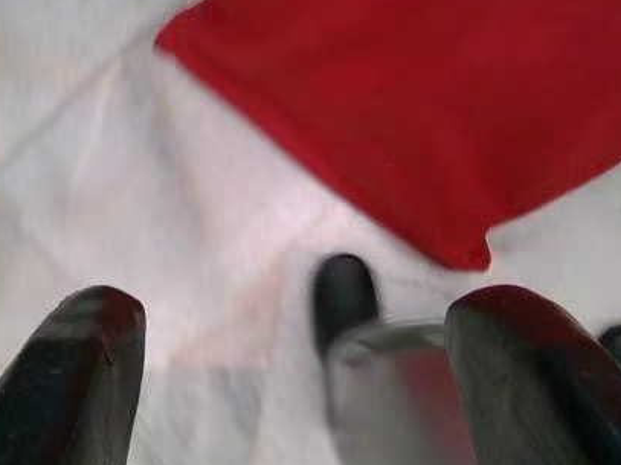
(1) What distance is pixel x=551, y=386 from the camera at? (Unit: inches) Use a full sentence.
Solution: From the lens, pixel x=551, y=386 is about 2.8 inches away.
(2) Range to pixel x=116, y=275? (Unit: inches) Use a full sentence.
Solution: The range from the camera to pixel x=116, y=275 is 24.3 inches.
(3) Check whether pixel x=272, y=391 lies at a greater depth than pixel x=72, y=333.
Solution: Yes.
